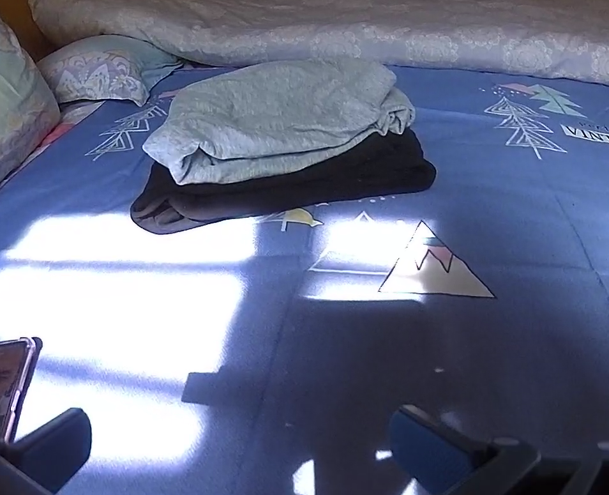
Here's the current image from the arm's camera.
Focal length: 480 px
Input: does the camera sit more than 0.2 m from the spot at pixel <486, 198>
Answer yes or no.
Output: Yes
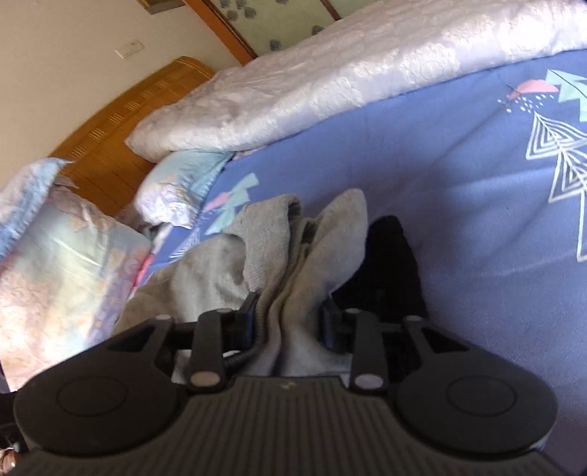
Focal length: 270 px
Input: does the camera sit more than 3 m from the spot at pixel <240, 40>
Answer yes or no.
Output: No
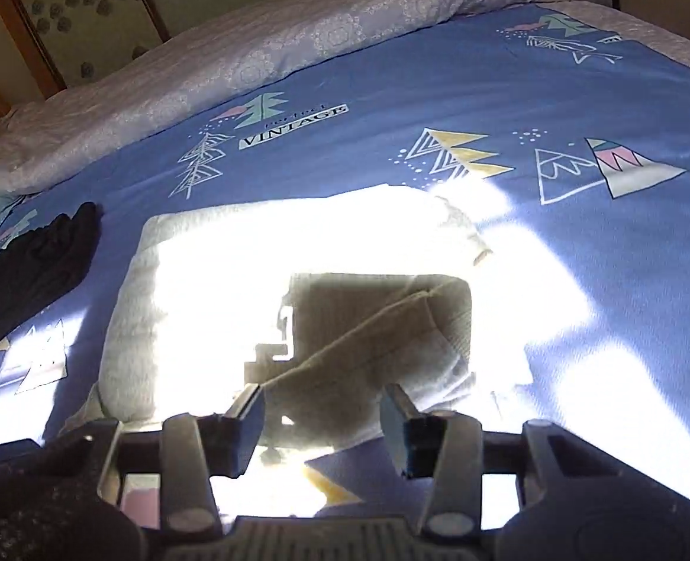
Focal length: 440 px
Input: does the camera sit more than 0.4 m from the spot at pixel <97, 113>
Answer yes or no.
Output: Yes
